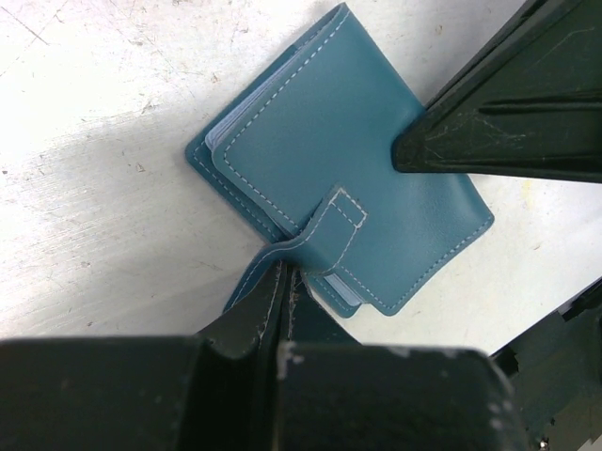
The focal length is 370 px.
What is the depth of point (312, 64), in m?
0.123
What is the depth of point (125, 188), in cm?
12.2
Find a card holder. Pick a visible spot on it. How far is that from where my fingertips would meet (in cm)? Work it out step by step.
Where the fingertips would meet: at (286, 272), depth ~ 14.9 cm
Card holder: at (295, 152), depth ~ 12.7 cm
Ahead = object depth - fingertip depth = 12.7 - 14.9 = -2.2 cm
Right of the fingertips ~ 0.4 cm
Down from the fingertips ~ -4.4 cm
Distance = sqrt(ahead**2 + right**2 + down**2) = sqrt((-2.2)**2 + 0.4**2 + (-4.4)**2) = 4.9 cm
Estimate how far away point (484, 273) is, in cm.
21.3
